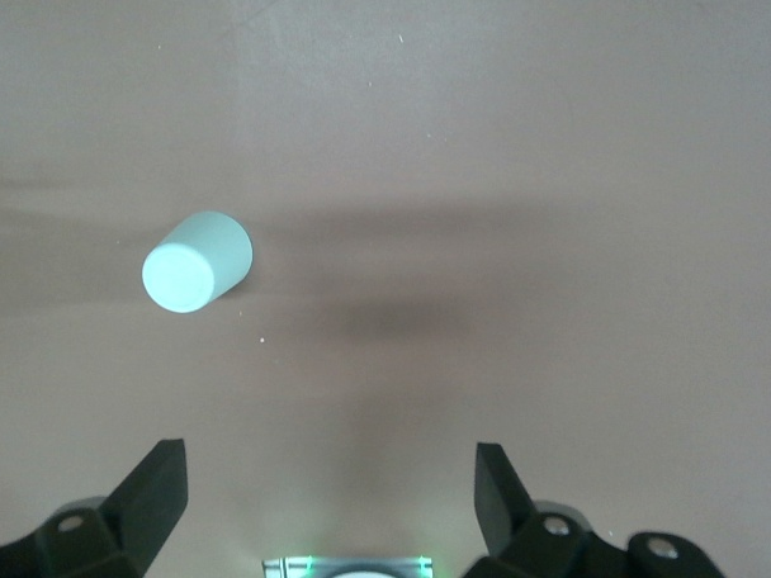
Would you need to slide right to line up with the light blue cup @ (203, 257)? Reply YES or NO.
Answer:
NO
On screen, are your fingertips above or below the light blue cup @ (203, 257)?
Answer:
below
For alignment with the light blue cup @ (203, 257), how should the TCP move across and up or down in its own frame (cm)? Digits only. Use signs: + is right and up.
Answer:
-11.2, 4.9
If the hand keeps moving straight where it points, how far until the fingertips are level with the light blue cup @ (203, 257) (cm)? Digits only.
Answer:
21.5
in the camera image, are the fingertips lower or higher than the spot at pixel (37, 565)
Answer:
higher
